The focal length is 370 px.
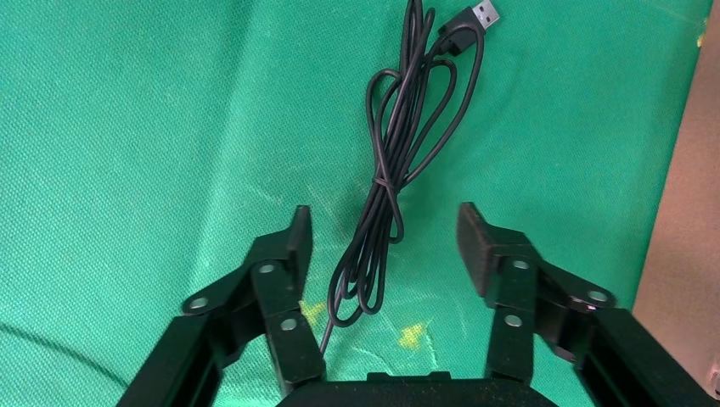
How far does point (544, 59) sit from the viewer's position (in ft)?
0.628

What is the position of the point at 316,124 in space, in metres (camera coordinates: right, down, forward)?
(-0.021, -0.038, 0.169)

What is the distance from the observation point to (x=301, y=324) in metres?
0.089

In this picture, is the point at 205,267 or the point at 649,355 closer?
the point at 649,355

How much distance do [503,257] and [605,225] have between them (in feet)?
0.435

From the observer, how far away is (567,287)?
0.106 meters

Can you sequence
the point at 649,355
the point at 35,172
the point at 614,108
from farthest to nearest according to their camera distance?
the point at 614,108 > the point at 35,172 > the point at 649,355

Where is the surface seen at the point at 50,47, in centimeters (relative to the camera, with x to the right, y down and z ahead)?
(-12.2, -6.3, 14.3)

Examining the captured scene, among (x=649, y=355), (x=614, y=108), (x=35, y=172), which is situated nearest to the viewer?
(x=649, y=355)

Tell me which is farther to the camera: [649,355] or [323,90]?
[323,90]

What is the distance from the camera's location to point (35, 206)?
0.148 m

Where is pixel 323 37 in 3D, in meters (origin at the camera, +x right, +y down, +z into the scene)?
(-0.018, -0.076, 0.165)

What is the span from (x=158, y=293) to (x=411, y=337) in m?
0.123

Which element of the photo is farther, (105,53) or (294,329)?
(105,53)

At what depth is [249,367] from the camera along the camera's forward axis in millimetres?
173

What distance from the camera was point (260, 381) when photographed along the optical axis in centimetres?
17.5

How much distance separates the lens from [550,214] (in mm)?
203

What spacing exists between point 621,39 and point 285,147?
19.1 cm

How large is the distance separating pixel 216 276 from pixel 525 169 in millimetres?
164

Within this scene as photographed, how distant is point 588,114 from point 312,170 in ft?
0.505

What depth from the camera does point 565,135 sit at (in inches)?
7.84

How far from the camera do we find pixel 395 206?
15.8cm

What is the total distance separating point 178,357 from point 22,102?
134mm
